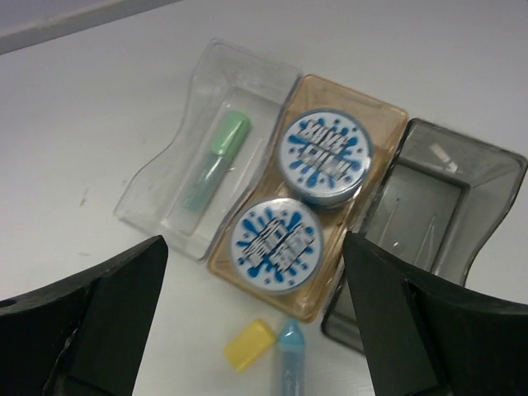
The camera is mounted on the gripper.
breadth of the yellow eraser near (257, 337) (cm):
2.2
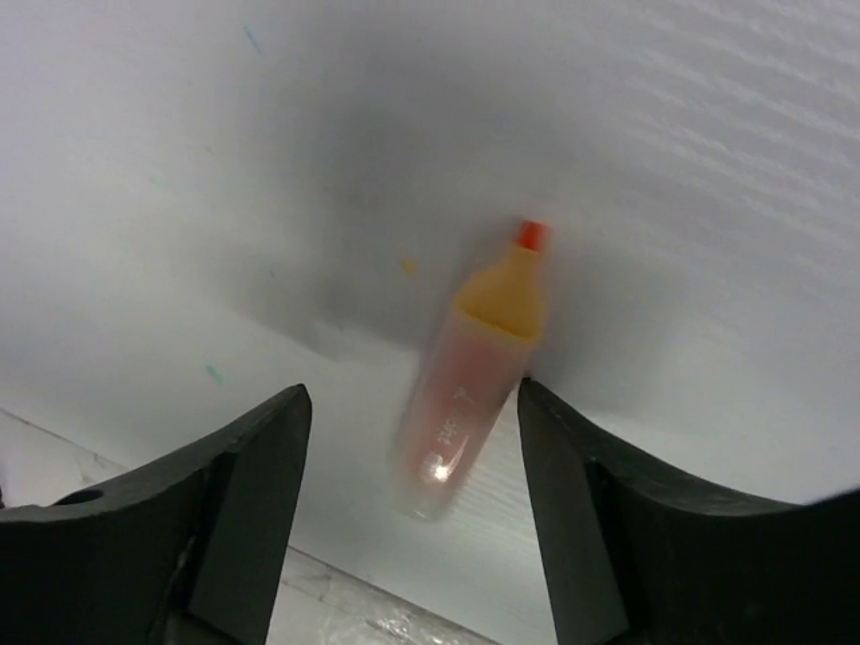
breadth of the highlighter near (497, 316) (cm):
2.4
